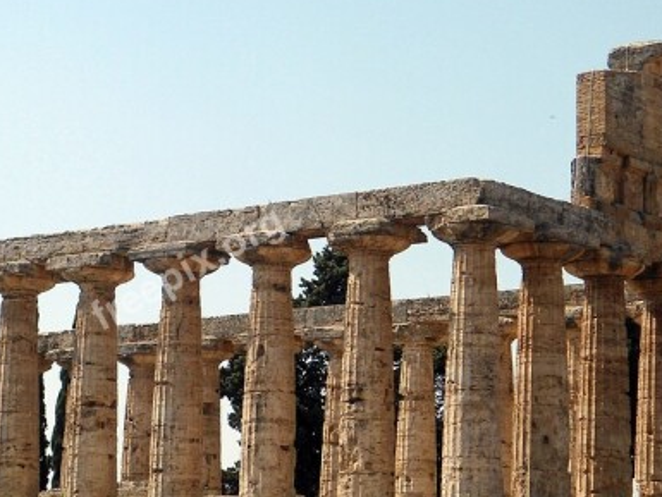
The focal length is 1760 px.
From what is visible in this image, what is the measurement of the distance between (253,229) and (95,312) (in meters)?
6.16

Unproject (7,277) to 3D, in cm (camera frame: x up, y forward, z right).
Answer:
(-84, 5072, -938)

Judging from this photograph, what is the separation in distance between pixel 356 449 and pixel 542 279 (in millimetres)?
6439

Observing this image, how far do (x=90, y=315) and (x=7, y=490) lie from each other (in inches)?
234

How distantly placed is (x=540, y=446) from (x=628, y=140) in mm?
9225

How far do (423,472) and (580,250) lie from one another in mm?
12962

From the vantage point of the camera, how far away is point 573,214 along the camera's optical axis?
44531 millimetres

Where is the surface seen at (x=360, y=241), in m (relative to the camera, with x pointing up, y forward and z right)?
(0.17, 43.82, 0.72)

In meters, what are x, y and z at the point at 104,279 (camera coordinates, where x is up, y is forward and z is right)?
(-0.86, 48.76, -6.31)

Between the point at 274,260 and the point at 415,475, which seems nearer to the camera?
the point at 274,260

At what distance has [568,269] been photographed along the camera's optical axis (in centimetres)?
4702

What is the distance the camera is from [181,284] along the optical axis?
47382 millimetres

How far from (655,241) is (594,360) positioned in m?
3.91

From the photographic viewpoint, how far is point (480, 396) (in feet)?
138

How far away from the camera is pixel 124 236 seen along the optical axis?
4813cm

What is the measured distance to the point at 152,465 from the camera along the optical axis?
155 feet

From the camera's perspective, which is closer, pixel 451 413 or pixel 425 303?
pixel 451 413

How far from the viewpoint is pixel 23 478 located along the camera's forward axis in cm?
5064

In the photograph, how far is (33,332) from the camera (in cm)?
5159

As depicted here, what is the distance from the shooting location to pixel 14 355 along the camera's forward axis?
169ft
